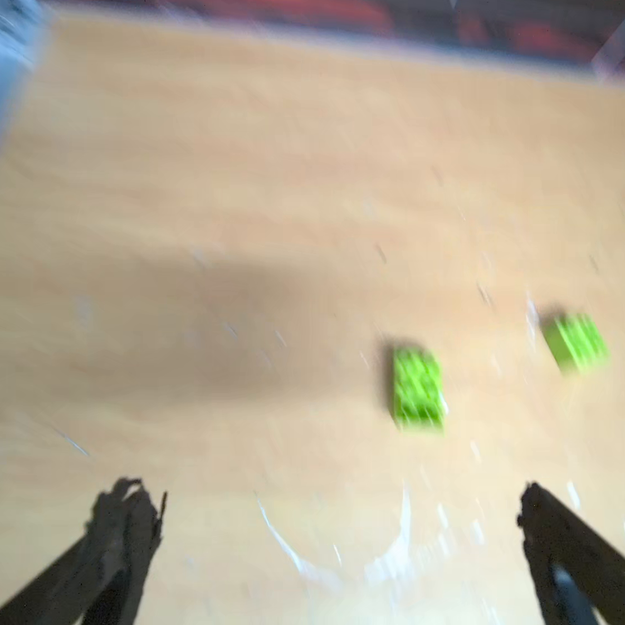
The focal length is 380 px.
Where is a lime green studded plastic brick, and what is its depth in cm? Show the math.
Pixel: (416, 370)
Endpoints: (393, 388), (441, 388)
Span in pixels = 441 - 393 = 48 px
Physical span: about 3.4 cm
Distance from the camera = focal length * physical span / span in pixels = 380 * 3.4 / 48 = 26.9 cm
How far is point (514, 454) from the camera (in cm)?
27.2
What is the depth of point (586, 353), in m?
0.295
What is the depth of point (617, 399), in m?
0.299
